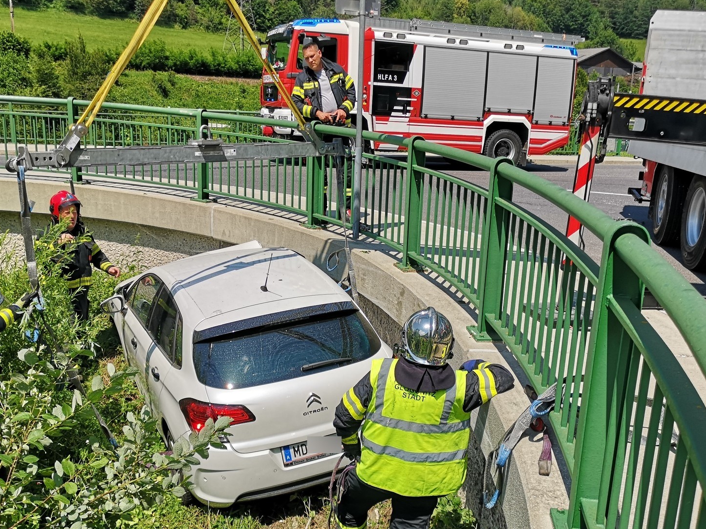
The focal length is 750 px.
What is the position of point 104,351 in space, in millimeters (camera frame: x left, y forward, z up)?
(2877, 8629, -1012)

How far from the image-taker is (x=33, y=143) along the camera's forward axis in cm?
1093

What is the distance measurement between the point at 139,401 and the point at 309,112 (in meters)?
3.39

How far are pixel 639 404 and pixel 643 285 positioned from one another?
457 mm

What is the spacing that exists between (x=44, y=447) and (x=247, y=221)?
6642 mm

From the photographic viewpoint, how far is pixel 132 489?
248cm

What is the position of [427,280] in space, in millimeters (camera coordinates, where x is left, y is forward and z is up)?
(-629, 6337, -138)

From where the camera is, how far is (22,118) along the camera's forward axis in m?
10.8

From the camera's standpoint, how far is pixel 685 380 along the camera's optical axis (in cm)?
189

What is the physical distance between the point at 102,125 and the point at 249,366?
691 centimetres

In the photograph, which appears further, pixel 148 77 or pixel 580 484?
pixel 148 77

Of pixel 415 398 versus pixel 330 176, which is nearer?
pixel 415 398

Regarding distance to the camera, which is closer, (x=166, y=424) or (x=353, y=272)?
(x=166, y=424)

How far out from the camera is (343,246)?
24.7 ft

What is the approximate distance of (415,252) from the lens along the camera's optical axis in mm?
6485

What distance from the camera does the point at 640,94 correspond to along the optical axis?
7.04 meters

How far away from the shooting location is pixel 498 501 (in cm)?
371

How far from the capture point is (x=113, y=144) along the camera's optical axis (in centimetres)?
1073

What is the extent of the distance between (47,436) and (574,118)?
26.2 metres

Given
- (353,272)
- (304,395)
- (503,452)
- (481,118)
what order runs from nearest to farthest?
(503,452)
(304,395)
(353,272)
(481,118)

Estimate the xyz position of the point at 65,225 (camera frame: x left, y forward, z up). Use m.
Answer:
(2.87, 7.47, 0.39)

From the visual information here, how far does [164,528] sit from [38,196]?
6.97 metres

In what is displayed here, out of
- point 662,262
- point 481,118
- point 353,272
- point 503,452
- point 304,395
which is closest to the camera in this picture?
point 662,262
